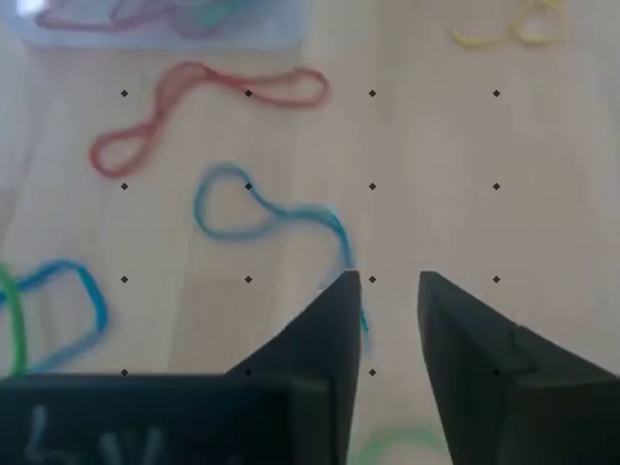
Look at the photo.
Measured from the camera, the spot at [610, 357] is 19.1 cm away.
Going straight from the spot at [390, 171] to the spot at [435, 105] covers 5.3 cm.
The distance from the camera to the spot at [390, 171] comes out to 22.9 cm.
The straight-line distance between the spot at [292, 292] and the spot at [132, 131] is 12.9 cm.
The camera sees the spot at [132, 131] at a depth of 24.2 cm.
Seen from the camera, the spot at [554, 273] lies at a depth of 20.6 cm.
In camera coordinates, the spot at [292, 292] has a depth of 20.8 cm.
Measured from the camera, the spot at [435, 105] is 24.3 cm away.
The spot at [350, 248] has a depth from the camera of 21.4 cm.
